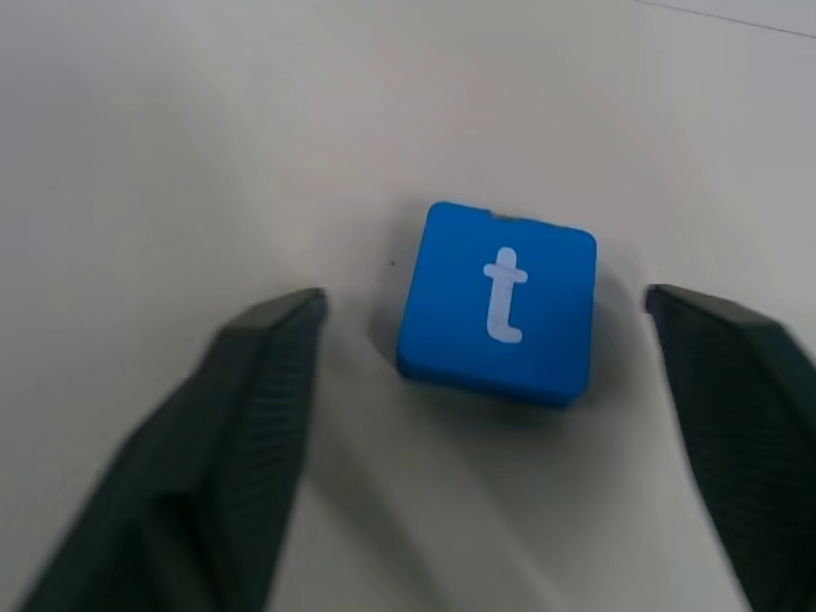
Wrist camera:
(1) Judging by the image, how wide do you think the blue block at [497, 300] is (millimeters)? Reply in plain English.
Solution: To fit around the blue block at [497, 300], the fingers should spread 30mm.
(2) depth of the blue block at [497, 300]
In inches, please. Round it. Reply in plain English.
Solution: The camera is separated from the blue block at [497, 300] by 4in.
